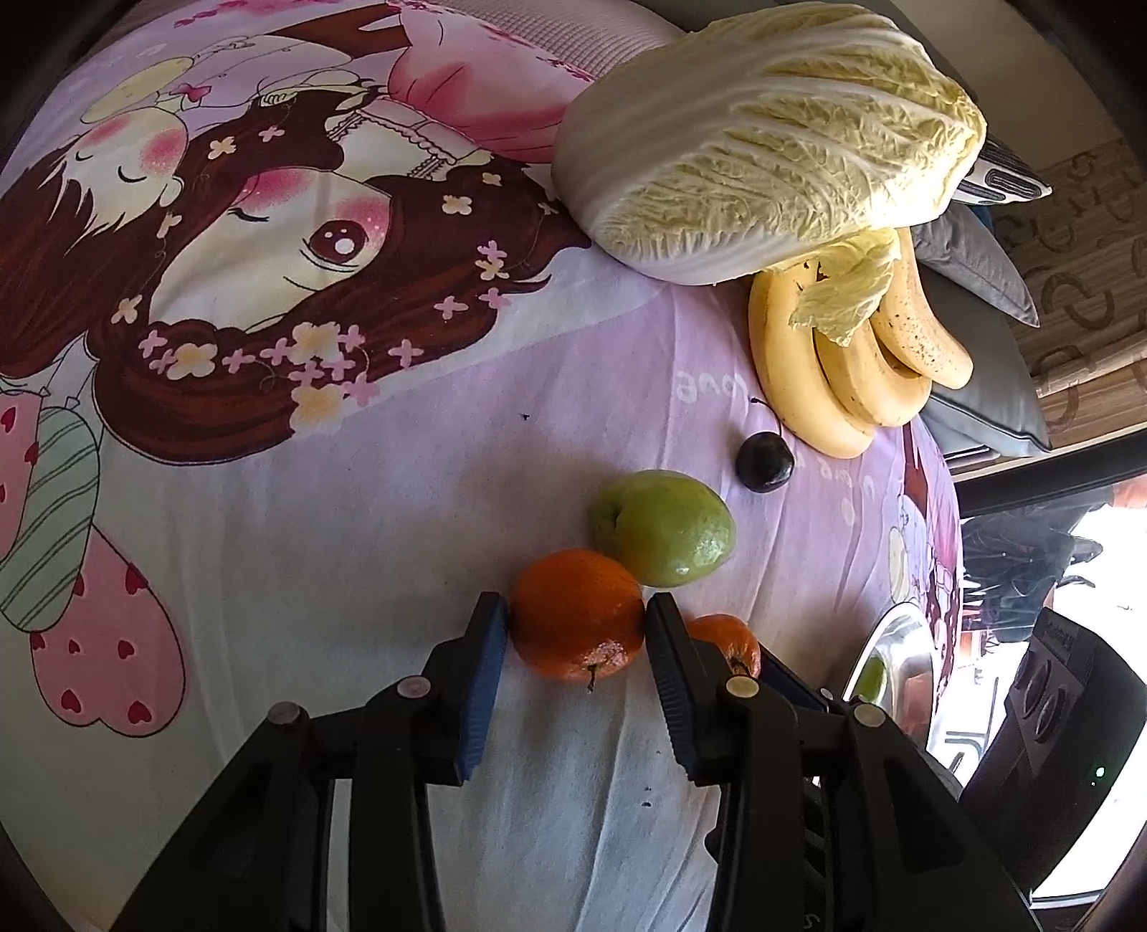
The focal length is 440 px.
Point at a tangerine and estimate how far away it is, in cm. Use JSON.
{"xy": [575, 603], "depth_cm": 11.0}
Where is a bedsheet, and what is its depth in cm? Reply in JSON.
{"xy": [320, 360], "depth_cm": 11.4}
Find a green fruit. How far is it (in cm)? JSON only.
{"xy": [659, 522], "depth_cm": 12.9}
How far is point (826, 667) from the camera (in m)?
0.210
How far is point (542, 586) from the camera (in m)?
0.113
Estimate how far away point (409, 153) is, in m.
0.136
